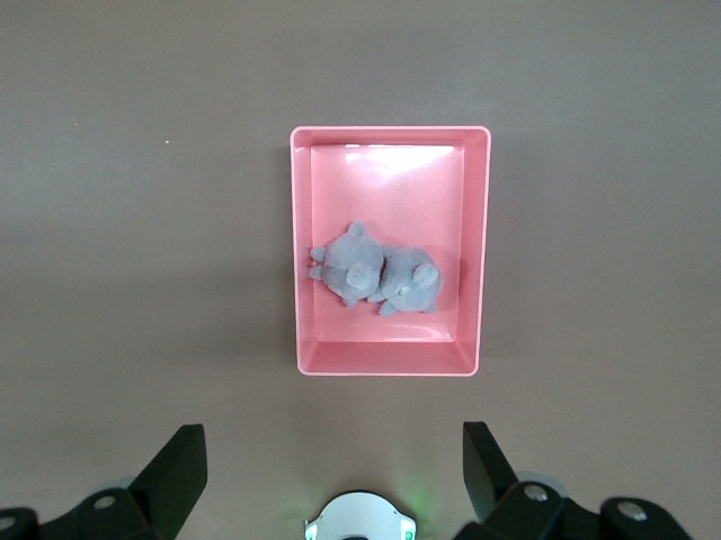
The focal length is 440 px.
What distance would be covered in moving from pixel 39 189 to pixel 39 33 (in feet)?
0.704

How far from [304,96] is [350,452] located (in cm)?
56.2

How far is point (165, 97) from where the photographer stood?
24.01 inches

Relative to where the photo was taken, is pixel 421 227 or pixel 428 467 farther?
pixel 428 467

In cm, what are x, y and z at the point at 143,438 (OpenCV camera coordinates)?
(-36.9, 28.0, 72.6)

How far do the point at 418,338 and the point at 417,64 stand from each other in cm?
39.5

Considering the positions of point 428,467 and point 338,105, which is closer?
point 338,105

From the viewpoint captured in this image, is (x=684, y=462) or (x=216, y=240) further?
(x=684, y=462)

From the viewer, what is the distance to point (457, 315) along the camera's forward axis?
0.665m

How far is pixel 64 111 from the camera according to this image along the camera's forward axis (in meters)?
0.618

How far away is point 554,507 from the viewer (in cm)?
9.9

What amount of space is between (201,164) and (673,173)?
2.214ft

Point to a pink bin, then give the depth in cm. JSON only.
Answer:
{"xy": [478, 246], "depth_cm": 56.8}

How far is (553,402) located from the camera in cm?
69.3

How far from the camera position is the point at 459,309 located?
2.160 feet

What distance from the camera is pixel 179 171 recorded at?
63.1 cm

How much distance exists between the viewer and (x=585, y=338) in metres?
0.669

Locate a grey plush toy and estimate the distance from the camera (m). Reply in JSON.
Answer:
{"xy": [374, 275], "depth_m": 0.587}

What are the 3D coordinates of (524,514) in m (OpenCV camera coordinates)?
(0.036, 0.054, 0.096)
